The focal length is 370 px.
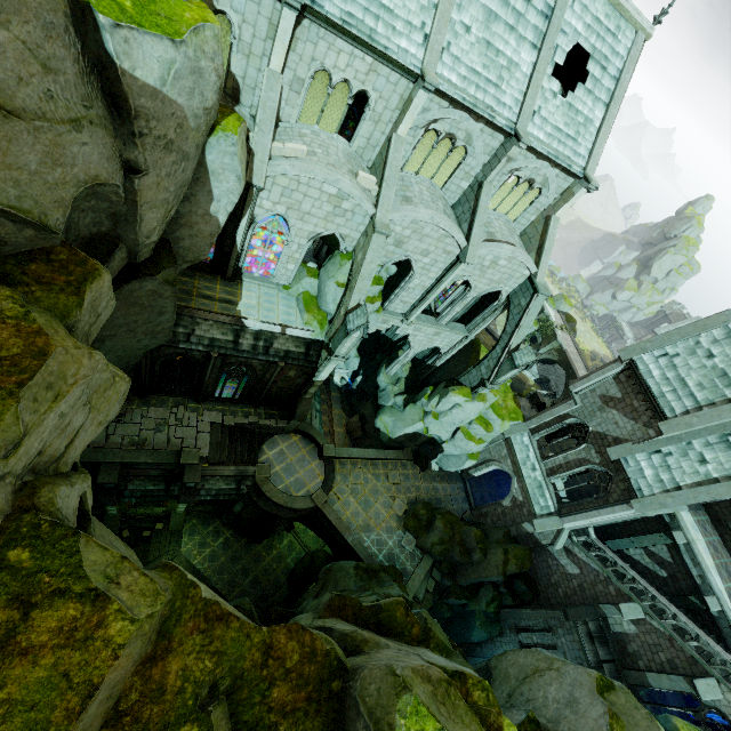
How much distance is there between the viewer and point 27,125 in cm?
661

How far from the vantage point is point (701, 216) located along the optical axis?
2972 inches

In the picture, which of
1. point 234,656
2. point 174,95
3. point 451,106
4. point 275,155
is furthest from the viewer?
point 451,106

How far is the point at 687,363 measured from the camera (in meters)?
20.5

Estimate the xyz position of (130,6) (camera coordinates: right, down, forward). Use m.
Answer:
(-4.27, -6.53, 6.65)

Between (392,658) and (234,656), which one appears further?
(392,658)

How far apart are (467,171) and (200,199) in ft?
49.5

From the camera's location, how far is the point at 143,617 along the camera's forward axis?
6.32m

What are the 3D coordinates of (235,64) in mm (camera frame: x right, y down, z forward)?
(-5284, -12268, 14898)

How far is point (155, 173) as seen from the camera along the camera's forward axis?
29.8 ft

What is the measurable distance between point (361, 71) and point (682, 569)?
3145 centimetres

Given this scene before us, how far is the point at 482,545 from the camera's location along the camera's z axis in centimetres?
2597

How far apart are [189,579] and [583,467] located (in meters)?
24.7

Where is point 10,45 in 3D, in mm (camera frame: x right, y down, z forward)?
(-5746, -5191, 5922)

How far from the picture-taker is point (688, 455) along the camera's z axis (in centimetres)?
2027

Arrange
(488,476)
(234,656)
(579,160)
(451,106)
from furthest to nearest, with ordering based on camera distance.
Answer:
(488,476)
(579,160)
(451,106)
(234,656)

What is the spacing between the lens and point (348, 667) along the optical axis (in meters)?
7.96

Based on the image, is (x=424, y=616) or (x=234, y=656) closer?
(x=234, y=656)

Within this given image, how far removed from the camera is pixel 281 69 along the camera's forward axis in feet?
47.8

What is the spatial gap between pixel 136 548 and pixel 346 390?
74.5 feet

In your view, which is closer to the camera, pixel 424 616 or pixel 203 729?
pixel 203 729

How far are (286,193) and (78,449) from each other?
1294 centimetres

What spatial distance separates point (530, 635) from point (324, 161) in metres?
32.2
